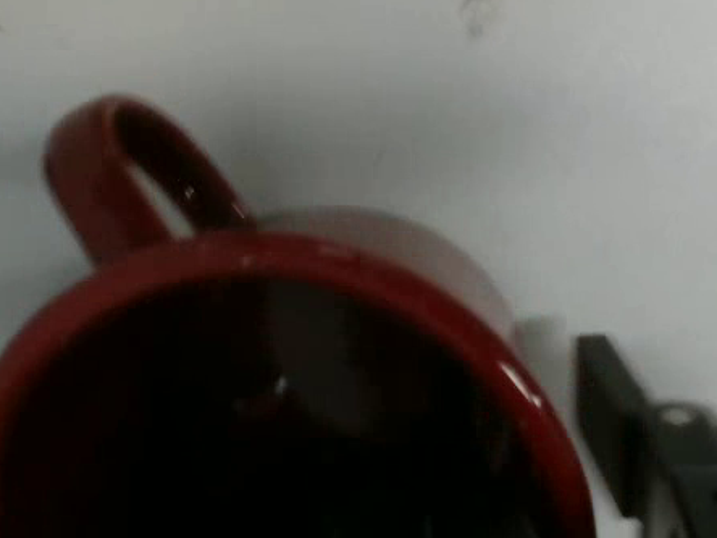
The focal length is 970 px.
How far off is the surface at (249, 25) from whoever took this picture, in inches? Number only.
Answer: 8.4
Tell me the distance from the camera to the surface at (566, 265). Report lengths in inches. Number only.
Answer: 8.5
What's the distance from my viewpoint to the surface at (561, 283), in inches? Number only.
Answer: 8.5
